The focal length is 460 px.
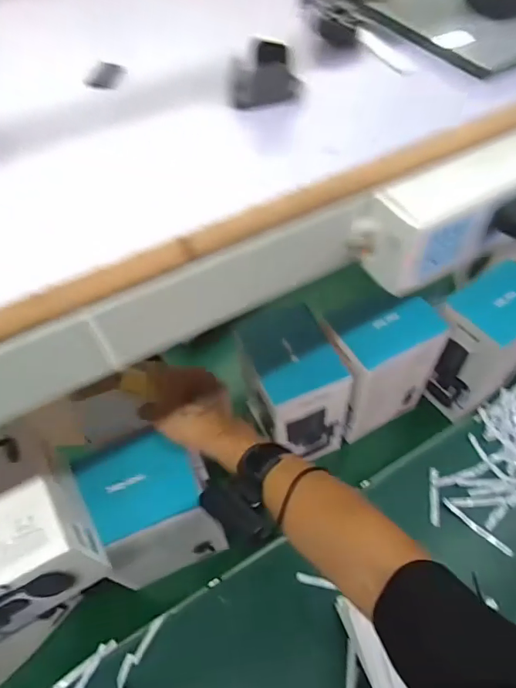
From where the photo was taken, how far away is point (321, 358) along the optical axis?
61.7 cm

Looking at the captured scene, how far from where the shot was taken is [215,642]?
2.079ft

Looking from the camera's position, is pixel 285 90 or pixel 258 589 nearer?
pixel 285 90

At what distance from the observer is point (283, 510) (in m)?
0.407

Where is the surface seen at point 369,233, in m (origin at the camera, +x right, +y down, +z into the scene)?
(0.058, -0.056, 0.237)

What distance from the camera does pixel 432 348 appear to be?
0.645m

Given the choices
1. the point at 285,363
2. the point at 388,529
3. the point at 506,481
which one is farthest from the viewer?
the point at 506,481

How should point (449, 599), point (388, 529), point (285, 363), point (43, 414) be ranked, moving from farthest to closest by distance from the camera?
point (285, 363) > point (43, 414) > point (388, 529) > point (449, 599)

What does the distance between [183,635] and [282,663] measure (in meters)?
0.147

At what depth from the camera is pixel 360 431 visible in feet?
2.526

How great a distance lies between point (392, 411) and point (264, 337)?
0.961 ft

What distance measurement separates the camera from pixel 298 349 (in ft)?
2.064

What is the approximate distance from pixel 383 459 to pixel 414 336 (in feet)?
1.213

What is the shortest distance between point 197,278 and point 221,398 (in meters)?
0.324

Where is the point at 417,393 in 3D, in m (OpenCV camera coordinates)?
(0.282, 0.088, 0.781)

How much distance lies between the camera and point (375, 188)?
0.227 m

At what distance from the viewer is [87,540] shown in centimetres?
44.2

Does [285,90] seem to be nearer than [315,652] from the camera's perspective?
Yes

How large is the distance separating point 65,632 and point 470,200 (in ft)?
2.485

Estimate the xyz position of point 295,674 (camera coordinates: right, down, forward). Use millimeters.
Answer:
(51, 458, 595)

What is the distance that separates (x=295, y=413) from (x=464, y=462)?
0.342 meters

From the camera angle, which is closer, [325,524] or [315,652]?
[325,524]

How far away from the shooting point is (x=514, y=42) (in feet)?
0.880
